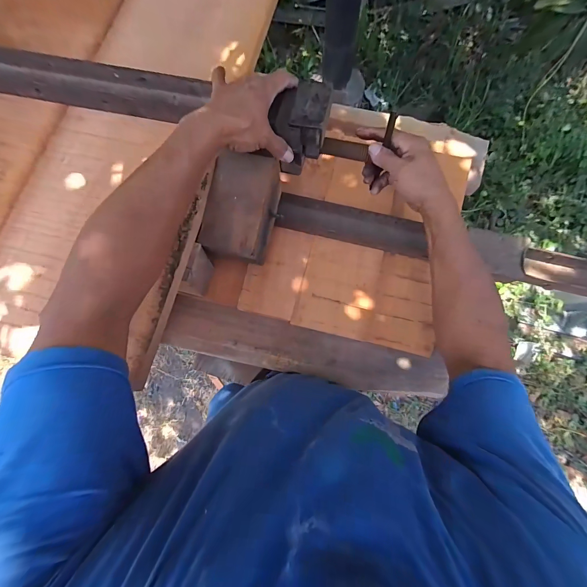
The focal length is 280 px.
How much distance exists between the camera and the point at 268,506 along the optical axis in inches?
8.03

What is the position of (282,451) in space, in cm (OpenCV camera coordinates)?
(-1.0, 14.1, 25.3)

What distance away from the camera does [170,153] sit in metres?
0.286

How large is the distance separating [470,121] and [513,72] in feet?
1.202

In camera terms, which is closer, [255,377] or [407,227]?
[407,227]

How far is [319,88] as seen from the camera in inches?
14.26

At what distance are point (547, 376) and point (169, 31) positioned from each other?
1.817m

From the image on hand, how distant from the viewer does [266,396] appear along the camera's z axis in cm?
36.2

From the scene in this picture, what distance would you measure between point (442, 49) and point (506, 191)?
97.0 cm

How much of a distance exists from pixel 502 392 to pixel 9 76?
772 mm

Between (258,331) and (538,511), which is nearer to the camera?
(538,511)

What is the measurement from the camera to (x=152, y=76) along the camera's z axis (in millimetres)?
400

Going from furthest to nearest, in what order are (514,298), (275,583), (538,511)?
(514,298)
(538,511)
(275,583)

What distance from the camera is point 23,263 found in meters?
0.362

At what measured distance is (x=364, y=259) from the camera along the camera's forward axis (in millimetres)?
503

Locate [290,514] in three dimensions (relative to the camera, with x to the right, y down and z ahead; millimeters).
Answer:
(-2, 153, 197)

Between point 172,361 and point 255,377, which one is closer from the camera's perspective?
point 255,377

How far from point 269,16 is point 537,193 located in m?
1.575

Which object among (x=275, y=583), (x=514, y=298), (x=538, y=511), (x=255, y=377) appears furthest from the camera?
(x=514, y=298)

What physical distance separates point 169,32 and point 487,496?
702 mm

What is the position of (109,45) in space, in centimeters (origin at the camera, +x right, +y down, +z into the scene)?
(-28.4, -38.2, 43.7)

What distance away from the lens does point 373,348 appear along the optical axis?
49.3cm

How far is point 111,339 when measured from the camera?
251 millimetres
